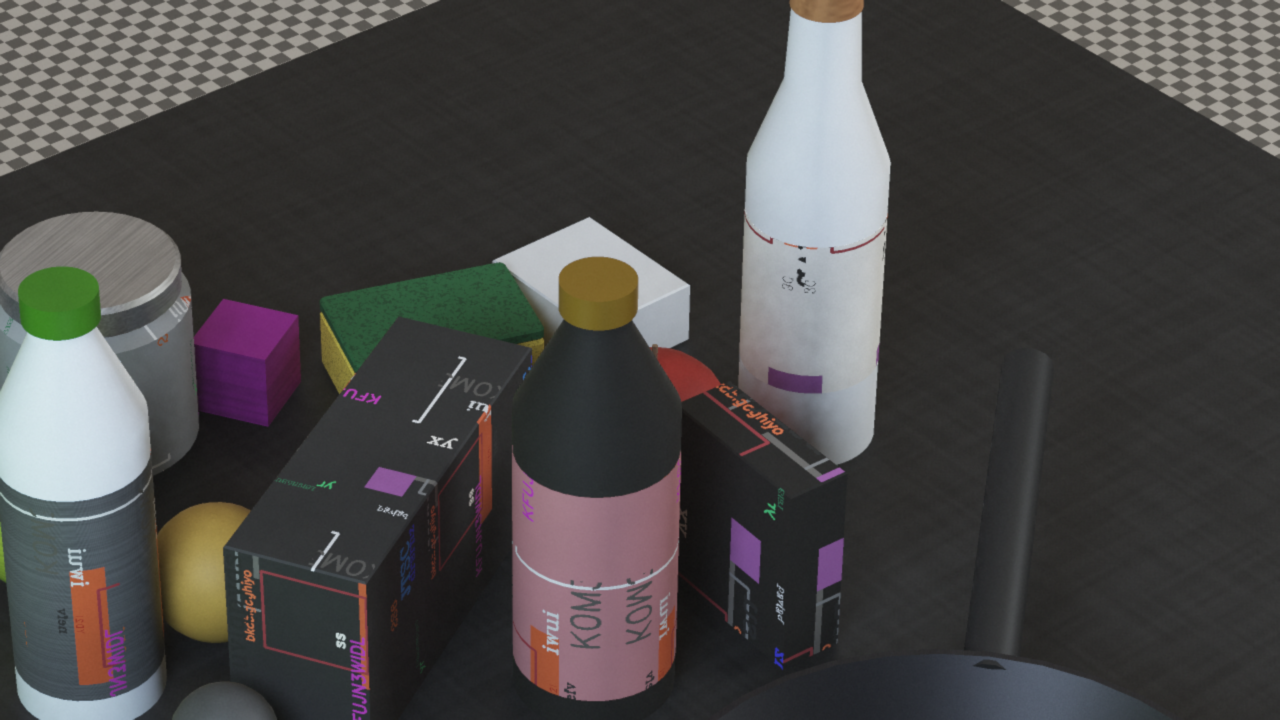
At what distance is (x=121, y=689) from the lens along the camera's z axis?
154.4cm

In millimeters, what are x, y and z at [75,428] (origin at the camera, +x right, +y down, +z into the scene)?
(-211, 26, 1471)

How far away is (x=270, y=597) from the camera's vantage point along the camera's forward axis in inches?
59.41

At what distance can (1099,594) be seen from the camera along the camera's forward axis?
5.347ft

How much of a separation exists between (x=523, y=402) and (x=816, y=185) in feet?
0.624

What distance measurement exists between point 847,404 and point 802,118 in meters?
0.141

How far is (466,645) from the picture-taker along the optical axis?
5.238 ft

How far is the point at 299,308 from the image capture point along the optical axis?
5.868 ft

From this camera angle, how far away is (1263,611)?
1622 mm

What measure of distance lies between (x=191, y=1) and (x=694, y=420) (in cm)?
197.8

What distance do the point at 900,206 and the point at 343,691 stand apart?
46.3 cm

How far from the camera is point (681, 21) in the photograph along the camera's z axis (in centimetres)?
200.0

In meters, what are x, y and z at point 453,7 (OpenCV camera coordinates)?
(-0.095, -0.180, 2.008)

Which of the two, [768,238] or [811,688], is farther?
[768,238]

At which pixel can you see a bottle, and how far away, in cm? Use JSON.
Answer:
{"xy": [78, 513], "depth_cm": 148.8}

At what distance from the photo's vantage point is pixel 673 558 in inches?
60.32

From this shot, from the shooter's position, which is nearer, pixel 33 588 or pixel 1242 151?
pixel 33 588

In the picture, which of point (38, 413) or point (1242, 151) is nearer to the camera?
point (38, 413)
